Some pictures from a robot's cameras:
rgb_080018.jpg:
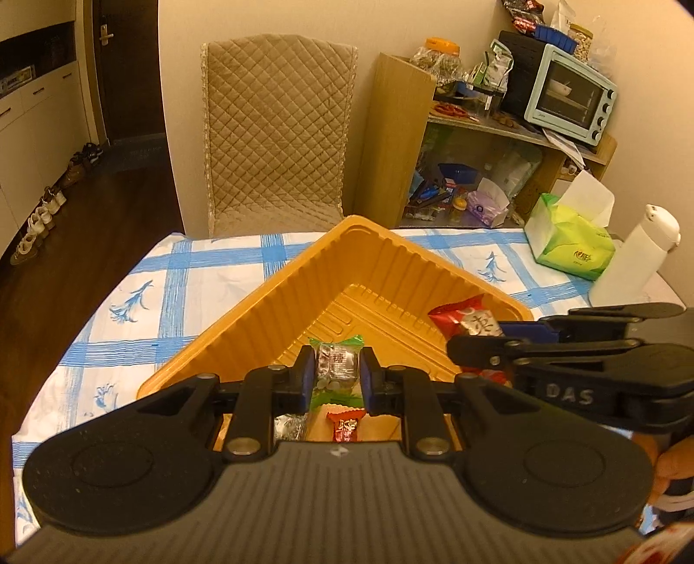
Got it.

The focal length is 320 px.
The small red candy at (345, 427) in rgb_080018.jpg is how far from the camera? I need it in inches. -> The depth is 8.9in.
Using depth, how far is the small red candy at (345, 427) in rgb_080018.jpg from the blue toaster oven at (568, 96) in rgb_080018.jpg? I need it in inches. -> They're about 48.8in apart.
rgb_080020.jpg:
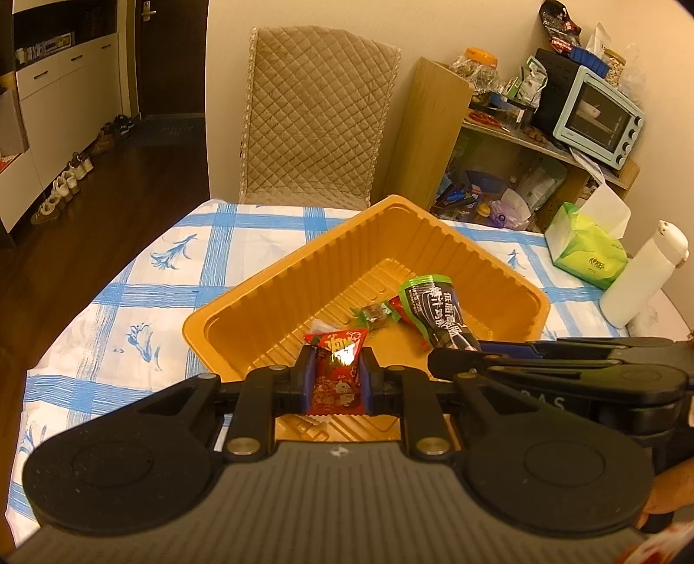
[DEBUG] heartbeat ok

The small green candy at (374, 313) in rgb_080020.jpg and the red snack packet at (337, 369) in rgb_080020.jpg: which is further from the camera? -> The small green candy is the more distant one.
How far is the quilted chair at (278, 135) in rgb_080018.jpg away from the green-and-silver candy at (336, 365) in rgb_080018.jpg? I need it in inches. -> About 33.8in apart.
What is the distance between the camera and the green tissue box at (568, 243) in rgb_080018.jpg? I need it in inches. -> I'd say 15.3in.
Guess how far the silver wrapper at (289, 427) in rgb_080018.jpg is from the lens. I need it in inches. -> Roughly 8.5in.
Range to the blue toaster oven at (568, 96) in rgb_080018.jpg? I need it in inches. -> Roughly 31.4in from the viewpoint.
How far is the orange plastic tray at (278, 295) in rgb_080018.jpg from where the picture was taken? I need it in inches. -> About 10.3in.
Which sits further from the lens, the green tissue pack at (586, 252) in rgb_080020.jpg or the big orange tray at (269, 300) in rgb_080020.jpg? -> I'd go with the green tissue pack.
